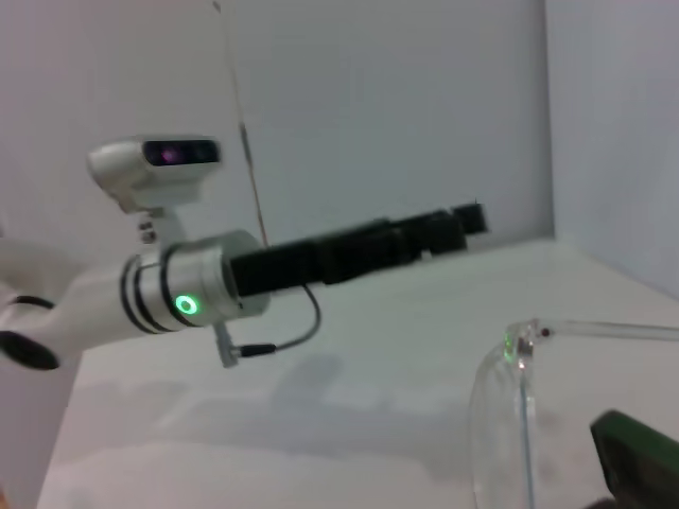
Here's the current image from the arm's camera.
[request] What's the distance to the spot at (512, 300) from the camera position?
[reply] 709 mm
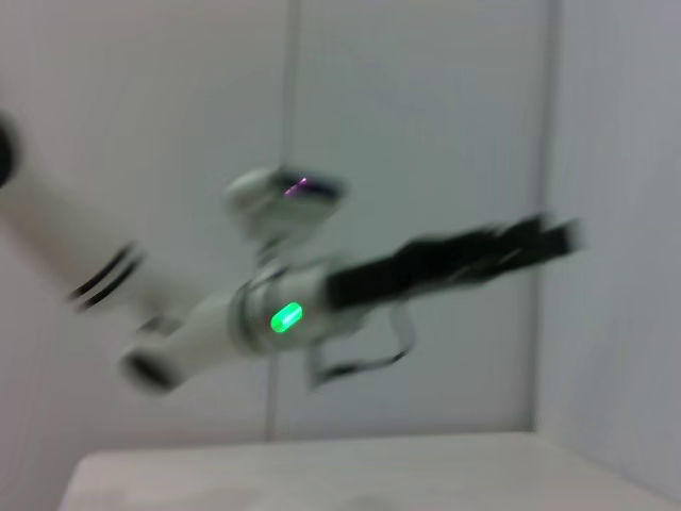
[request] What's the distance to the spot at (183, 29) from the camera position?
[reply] 794 mm
